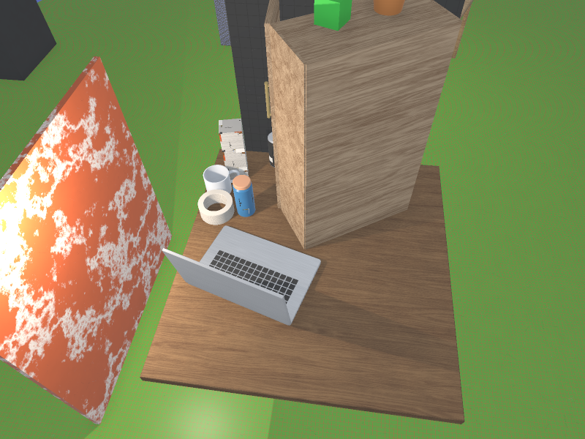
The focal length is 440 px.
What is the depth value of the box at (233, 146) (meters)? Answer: Looking through the camera, the box at (233, 146) is about 1.40 m away.
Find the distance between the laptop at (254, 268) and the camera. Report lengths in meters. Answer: Looking through the camera, the laptop at (254, 268) is about 1.28 m away.
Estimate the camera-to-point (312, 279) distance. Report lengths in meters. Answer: Relative to the camera, point (312, 279) sits at a depth of 1.26 m.
